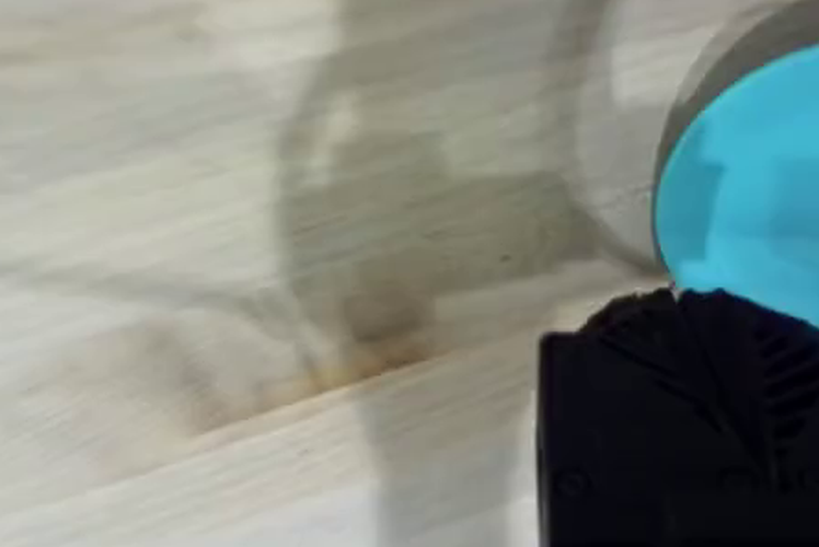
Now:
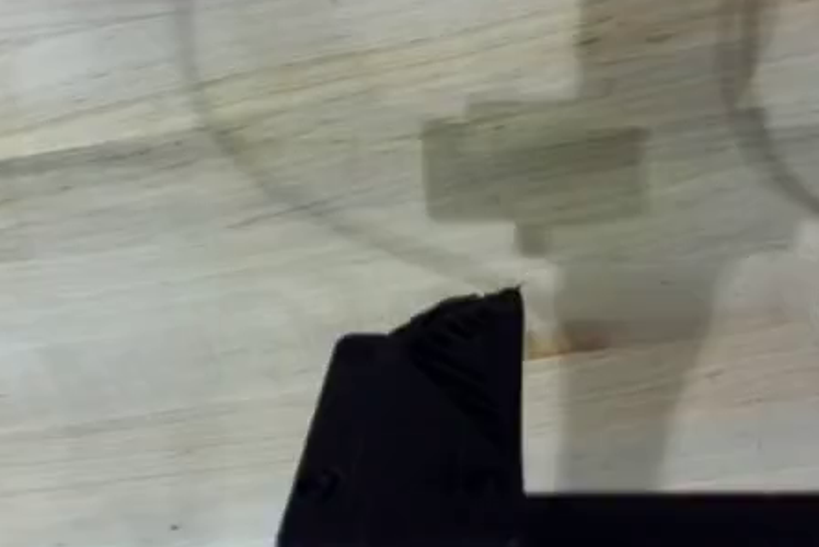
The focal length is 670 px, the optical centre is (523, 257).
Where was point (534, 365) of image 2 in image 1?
[327, 400]
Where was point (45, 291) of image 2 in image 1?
out of view
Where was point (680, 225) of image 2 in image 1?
[517, 177]
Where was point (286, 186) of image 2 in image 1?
out of view
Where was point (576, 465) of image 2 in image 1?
[401, 507]
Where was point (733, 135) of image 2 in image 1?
[587, 35]
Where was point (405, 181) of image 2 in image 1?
[16, 152]
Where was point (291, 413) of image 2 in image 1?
out of view
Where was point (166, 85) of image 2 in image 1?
out of view
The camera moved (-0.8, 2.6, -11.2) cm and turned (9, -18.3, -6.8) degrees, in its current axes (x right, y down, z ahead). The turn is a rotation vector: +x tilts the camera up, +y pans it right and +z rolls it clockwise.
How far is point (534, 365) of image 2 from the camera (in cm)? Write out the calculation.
Match in image 1: (327, 400)
Lens distortion: small
Corrected for the turn = (327, 400) rotated by (-9, 18.3, 6.8) degrees = (521, 494)
Disparity in y = 494 − 365 = 129 px
Pixels from centre = 494 − 257 = 237 px
Depth = (focal length × move down − pixels from centre × move ahead) / disparity = (670 × 2.6 − 237 × (-11.2)) / 129 = (1742 − (-2654.4)) / 129 = 4396.4 / 129 = 34.1 cm
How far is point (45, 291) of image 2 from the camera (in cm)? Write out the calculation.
Match in image 1: out of view, so can't triangulate
Depth ≈ 31.7 cm
